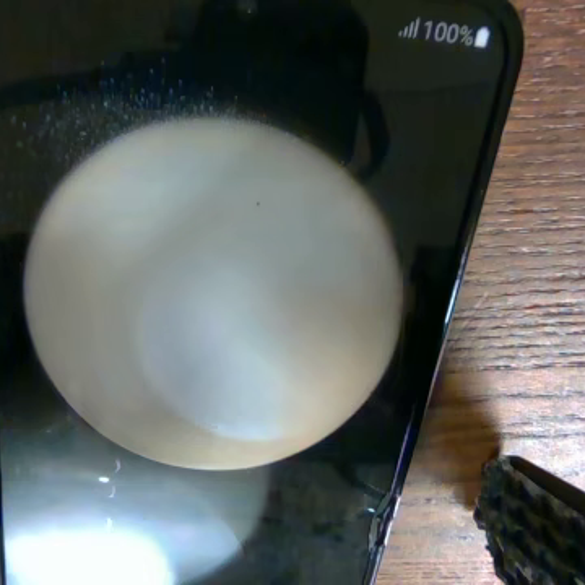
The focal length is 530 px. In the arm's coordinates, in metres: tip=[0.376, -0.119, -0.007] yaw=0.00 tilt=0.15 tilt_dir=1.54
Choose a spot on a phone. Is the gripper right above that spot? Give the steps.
Phone: pixel (379, 75)
Going straight down, the gripper lands at: (242, 479)
Error right in the image ≈ 0.019 m
Error up in the image ≈ 0.068 m
Image right, in the arm's axes = (cos(yaw), sin(yaw)) = (cos(0.00), sin(0.00)) = (1.000, 0.000)
Image up, in the arm's axes = (-sin(yaw), cos(yaw)) = (0.000, 1.000)
Move = error right × image right + error up × image up = 0.019 × (1.000, 0.000) + 0.068 × (0.000, 1.000) = (0.019, 0.068) m
Goal = tip + move = (0.376, -0.119) + (0.019, 0.068) = (0.395, -0.051) m
Distance to move = √(0.019² + 0.068²) = 0.071 m
Lined up (within 0.02 m)? 0.071 ≥ 0.02, so no
